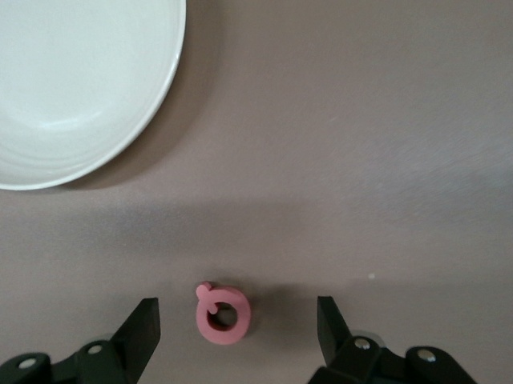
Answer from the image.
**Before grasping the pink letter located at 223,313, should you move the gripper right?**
no

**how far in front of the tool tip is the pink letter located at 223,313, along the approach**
~2.4 cm

